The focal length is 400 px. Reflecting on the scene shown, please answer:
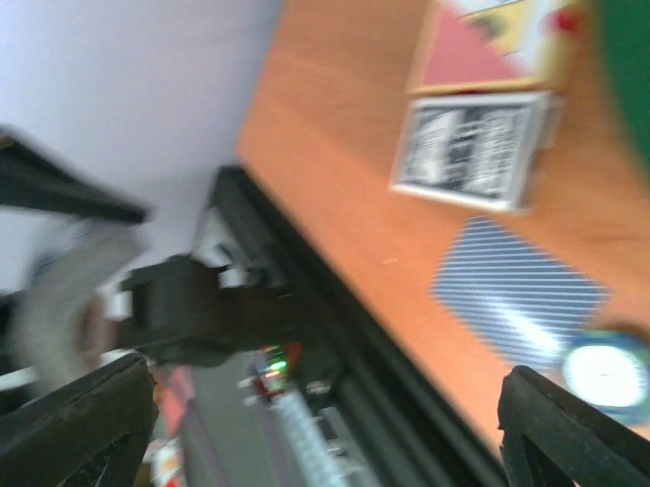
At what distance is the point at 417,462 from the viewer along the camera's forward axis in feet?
0.867

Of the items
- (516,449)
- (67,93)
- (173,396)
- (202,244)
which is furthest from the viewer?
(173,396)

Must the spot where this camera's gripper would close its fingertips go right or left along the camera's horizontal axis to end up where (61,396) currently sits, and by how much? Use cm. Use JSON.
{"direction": "left", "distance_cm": 4.6}

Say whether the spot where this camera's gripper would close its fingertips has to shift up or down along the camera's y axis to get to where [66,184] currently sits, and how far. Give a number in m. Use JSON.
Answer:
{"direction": "up", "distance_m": 0.056}

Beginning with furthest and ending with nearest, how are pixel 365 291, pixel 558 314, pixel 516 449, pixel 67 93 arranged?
pixel 67 93 > pixel 365 291 > pixel 558 314 > pixel 516 449

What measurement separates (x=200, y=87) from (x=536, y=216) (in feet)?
1.524

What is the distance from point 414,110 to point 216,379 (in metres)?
0.434

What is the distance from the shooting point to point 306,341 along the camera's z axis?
1.223 feet

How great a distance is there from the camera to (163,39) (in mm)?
482

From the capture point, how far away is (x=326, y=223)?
0.371m

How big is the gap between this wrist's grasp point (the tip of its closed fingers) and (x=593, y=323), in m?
0.160

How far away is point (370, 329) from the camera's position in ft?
1.027

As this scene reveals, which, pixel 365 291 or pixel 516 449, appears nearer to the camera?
pixel 516 449

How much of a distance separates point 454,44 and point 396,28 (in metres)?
0.092

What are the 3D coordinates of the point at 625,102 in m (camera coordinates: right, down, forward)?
(0.144, -0.067, 0.189)

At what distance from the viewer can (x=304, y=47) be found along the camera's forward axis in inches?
17.28

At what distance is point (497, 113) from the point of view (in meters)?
0.222

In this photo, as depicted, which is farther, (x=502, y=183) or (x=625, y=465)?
(x=502, y=183)

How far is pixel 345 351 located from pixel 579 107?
23.6 cm

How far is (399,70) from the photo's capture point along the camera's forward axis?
316mm

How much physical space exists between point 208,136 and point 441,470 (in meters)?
0.499

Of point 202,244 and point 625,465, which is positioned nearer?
point 625,465

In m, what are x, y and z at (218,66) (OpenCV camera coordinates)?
(-0.142, -0.235, 0.526)

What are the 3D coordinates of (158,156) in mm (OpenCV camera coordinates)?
(-233, -120, 553)

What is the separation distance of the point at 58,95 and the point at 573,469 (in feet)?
1.880

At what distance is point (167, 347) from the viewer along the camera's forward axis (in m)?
0.302

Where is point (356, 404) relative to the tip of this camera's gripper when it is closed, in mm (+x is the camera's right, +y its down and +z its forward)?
(24, 96, 223)
